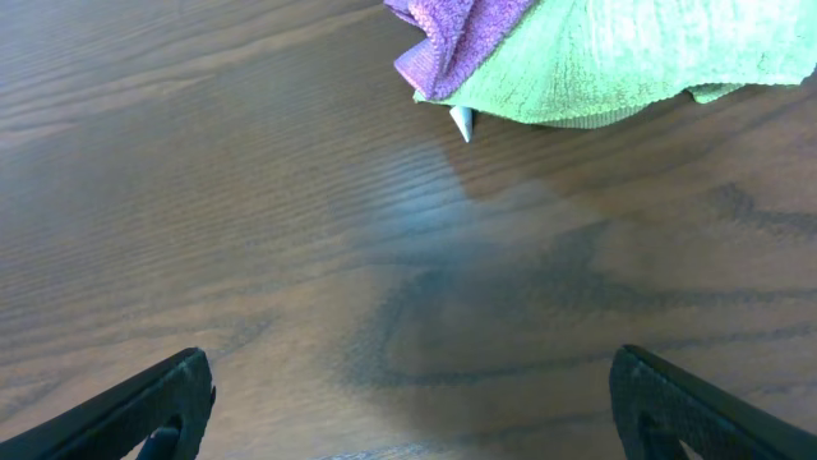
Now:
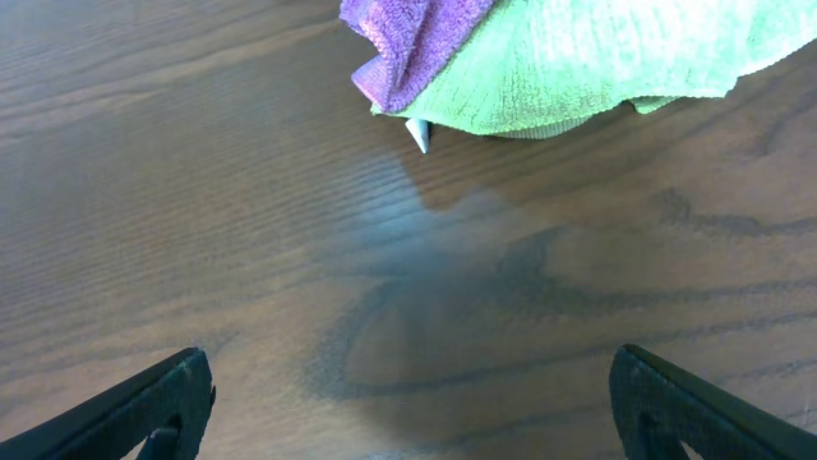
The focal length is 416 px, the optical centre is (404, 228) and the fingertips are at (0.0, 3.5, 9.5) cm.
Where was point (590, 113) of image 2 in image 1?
[649, 101]
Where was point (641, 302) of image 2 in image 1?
[697, 301]
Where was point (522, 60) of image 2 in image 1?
[577, 45]
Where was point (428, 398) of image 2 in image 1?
[468, 389]
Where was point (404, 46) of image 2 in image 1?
[453, 31]
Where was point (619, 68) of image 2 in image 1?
[684, 53]
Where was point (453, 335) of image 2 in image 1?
[495, 327]
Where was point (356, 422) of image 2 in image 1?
[394, 410]
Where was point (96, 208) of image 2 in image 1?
[143, 192]
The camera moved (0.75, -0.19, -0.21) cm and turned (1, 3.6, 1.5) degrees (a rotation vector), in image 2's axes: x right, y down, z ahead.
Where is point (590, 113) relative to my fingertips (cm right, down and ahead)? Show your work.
Match in image 1: (649, 101)
Lens distortion: small
With the camera's turn undone = (649, 101) rotated by (-1, -3.6, -1.5) degrees = (611, 107)
Shift in x = 611 - 590 = 21 px
Pixels from centre = 611 - 404 = 207 px
Depth = (focal length × move right - pixels from centre × move ahead) / shift = (416 × 0.75 - 207 × (-0.21)) / 21 = (312 - (-43.47)) / 21 = 355.47 / 21 = 16.9 cm
Right of the camera = (x - centre x) × depth / focal length = (590 - 404) × 16.9 / 416 = 7.6 cm
Down from the camera = (y - centre y) × depth / focal length = (113 - 228) × 16.9 / 416 = -4.7 cm
From the fingertips = (right, down, depth) - fingertips = (7.6, -4.7, 16.9) - (0.0, 3.5, 9.5) = (7.6, -8.2, 7.4) cm
Between the fingers? no
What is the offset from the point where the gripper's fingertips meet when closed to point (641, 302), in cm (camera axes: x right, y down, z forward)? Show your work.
Match in image 1: (697, 301)
Lens distortion: small
With the camera's turn undone = (697, 301) rotated by (-1, -3.6, -1.5) degrees = (662, 298)
Shift in x = 662 - 641 = 21 px
Pixels from centre = 662 - 404 = 258 px
Depth = (focal length × move right - pixels from centre × move ahead) / shift = (416 × 0.75 - 258 × (-0.21)) / 21 = (312 - (-54.18)) / 21 = 366.18 / 21 = 17.4 cm
Right of the camera = (x - centre x) × depth / focal length = (641 - 404) × 17.4 / 416 = 9.9 cm
Down from the camera = (y - centre y) × depth / focal length = (302 - 228) × 17.4 / 416 = 3.1 cm
From the fingertips = (right, down, depth) - fingertips = (9.9, 3.1, 17.4) - (0.0, 3.5, 9.5) = (9.9, -0.4, 7.9) cm
Between the fingers? no
